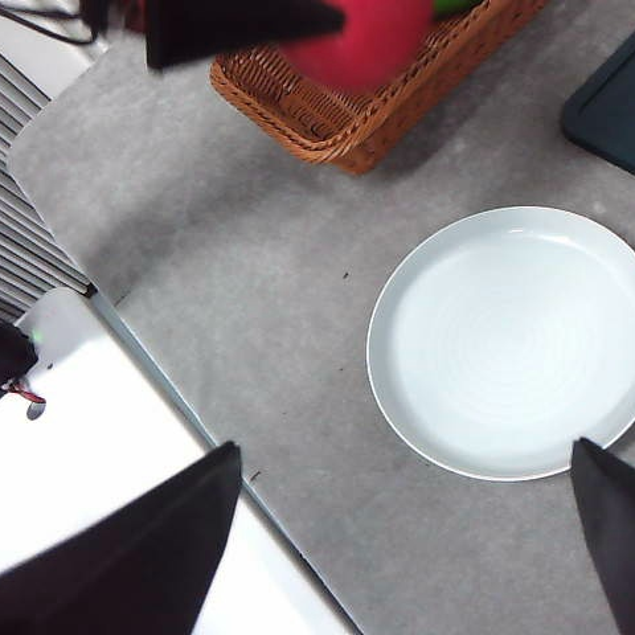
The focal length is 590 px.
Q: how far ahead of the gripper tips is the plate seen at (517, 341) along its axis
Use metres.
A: 0.248 metres
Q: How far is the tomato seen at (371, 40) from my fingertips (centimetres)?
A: 22.9 centimetres
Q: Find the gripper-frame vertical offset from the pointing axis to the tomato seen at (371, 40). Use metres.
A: up by 0.091 metres
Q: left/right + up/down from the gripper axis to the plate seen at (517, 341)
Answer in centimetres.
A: right by 7.2 centimetres, down by 8.3 centimetres
